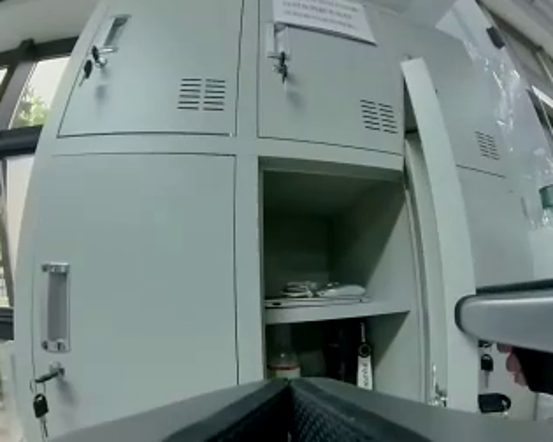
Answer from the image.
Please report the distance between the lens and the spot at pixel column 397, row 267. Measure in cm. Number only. 44.4
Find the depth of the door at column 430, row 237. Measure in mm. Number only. 370
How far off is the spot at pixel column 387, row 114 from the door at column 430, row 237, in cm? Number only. 22.4
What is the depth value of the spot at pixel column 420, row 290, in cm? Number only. 37.7
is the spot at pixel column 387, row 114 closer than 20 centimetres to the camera no
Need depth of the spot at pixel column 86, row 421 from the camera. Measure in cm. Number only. 22.1
